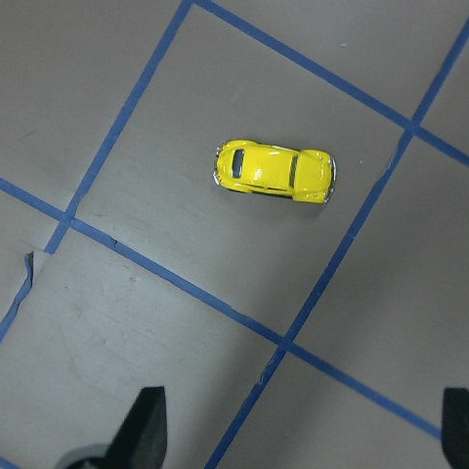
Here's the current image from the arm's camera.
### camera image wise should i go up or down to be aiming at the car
up

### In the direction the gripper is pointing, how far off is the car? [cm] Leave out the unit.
24.8

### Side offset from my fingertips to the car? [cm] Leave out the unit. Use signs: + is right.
-2.7

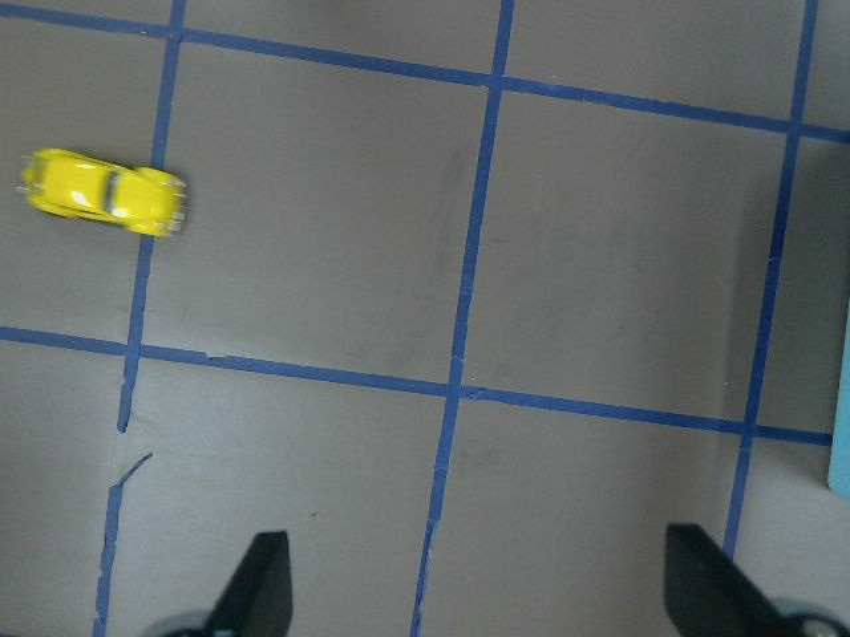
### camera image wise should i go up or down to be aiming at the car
up

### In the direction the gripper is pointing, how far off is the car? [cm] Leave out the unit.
29.3

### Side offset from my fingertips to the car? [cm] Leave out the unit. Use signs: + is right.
-27.0

